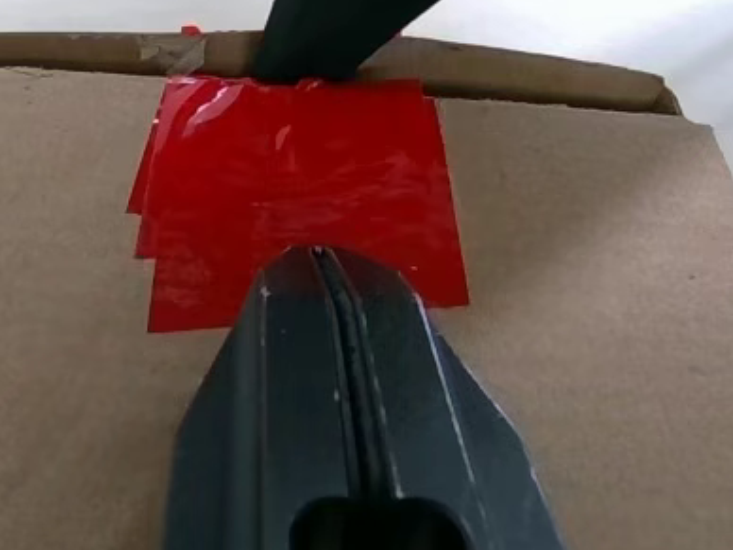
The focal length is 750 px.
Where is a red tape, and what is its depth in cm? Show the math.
Position in the image: (295, 188)
Endpoints: (129, 209), (449, 179)
Apparent size = sqrt((449 - 129)^2 + (209 - 179)^2) = 321 px
Physical size ≈ 4.9 cm
Depth = focal length * physical size / apparent size = 750 * 4.9 / 321 = 11.4 cm
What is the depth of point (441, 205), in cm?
11.2
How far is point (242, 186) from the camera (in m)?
0.112
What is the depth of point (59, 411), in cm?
9.0
